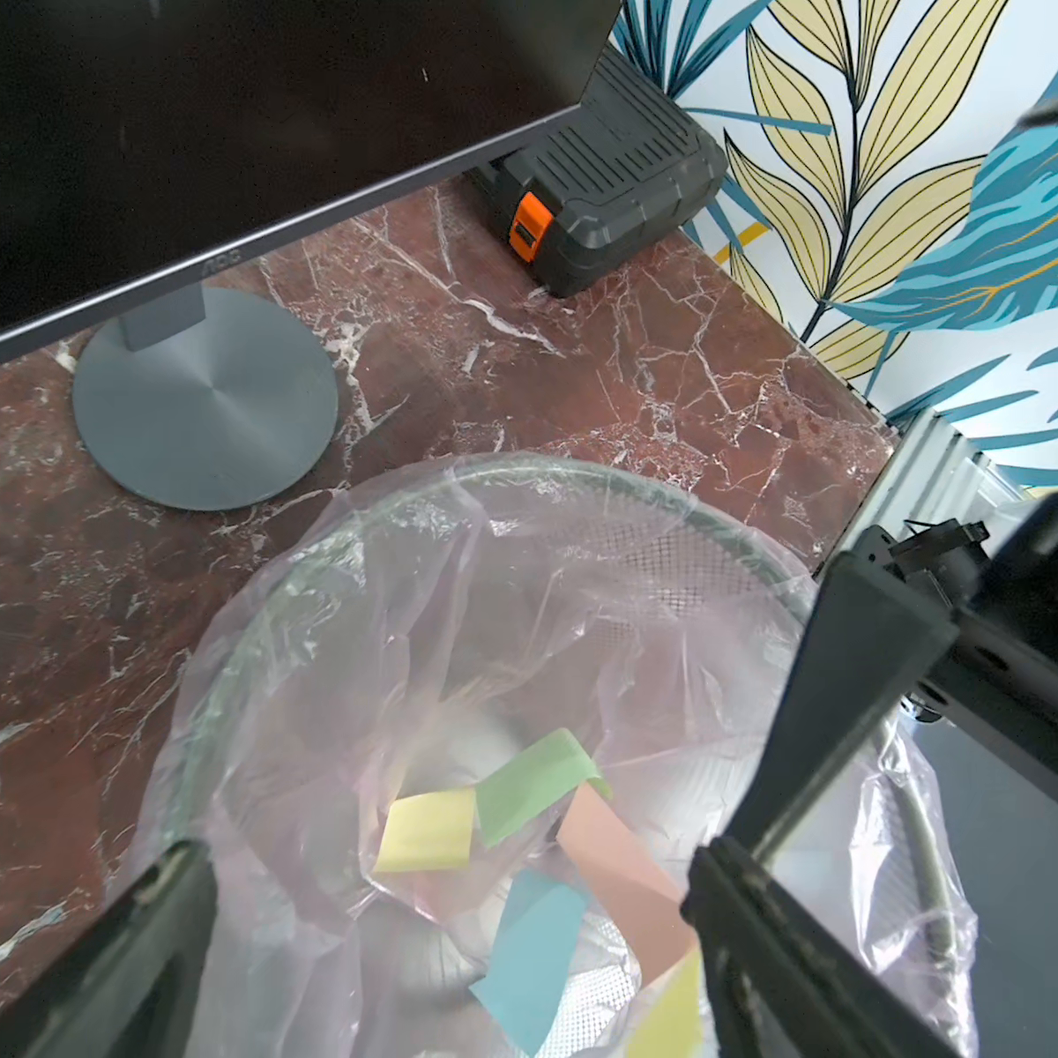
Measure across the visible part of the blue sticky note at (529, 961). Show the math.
True size ≈ 4.2 cm
Endpoints: (494, 947), (567, 976)
Size in pixels = √((567 − 494)² + (976 − 947)²) = 79 px
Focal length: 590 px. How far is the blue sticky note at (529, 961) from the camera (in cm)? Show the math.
Depth = focal length × true size / size in pixels = 590 × 4.2 / 79 = 31.4 cm
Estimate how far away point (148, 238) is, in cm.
28.2
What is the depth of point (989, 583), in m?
0.111
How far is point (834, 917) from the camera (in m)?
0.190
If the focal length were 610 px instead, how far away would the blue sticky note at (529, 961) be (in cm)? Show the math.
Depth = focal length × true size / size in pixels = 610 × 4.2 / 79 = 32.4 cm
